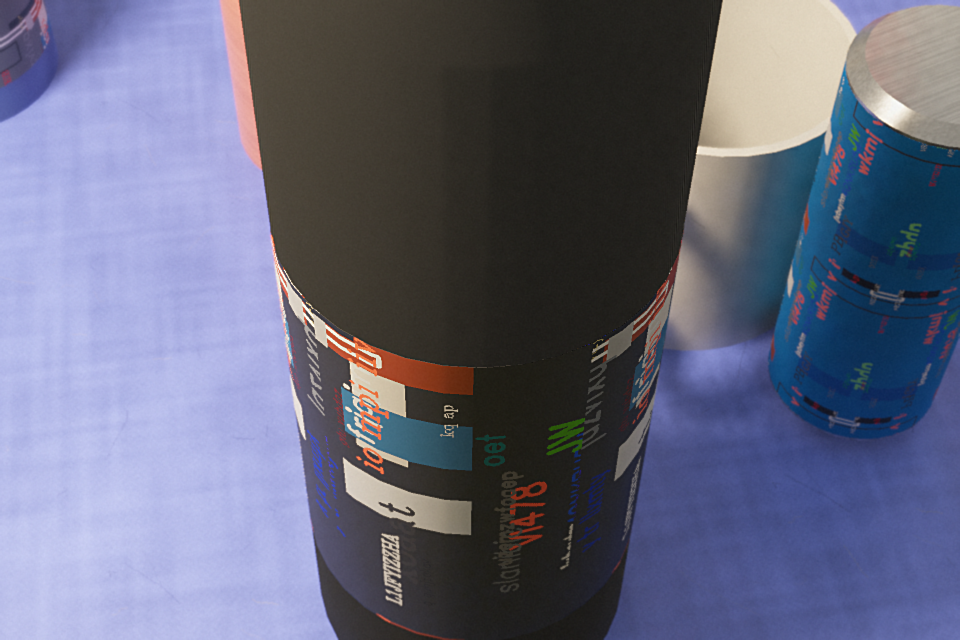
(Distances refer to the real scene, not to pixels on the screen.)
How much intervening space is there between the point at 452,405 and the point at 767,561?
6.90 inches

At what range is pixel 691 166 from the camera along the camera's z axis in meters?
0.296

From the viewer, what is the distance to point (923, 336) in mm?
433

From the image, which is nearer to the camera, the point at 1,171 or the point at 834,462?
the point at 834,462

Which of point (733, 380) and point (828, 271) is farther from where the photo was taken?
point (733, 380)

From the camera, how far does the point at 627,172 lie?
0.883 ft

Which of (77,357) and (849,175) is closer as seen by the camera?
(849,175)

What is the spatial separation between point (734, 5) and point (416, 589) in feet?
0.749

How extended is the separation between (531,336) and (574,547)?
0.295ft

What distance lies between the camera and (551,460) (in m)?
0.330

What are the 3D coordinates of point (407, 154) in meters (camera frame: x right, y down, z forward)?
(-0.012, -0.028, 0.256)

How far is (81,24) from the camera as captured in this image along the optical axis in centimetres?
59.5

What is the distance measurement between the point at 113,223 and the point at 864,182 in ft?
0.860

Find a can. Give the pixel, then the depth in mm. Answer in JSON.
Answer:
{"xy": [879, 237], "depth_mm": 405}

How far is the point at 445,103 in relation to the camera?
9.66 inches

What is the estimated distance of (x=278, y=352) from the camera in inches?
19.53

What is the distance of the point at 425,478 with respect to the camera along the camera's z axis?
1.090 feet

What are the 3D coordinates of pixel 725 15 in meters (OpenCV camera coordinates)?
(0.080, -0.099, 0.498)
